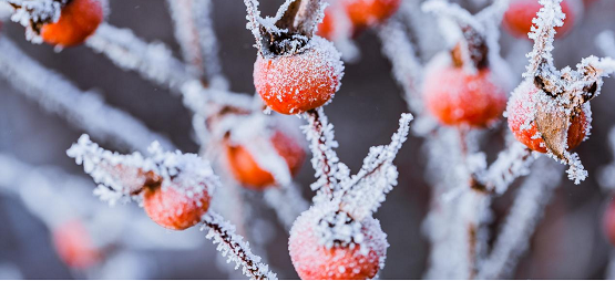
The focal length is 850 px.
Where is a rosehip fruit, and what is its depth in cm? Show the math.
Pixel: (299, 77)
Edges: (258, 92), (341, 62)
Size in pixels = √((341 - 258)² + (92 - 62)²) = 88 px
Actual size ≈ 1.4 cm
Depth = focal length × actual size / size in pixels = 850 × 1.4 / 88 = 13.5 cm
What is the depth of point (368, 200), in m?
0.136
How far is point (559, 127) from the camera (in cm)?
12.7
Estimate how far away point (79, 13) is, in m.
0.153
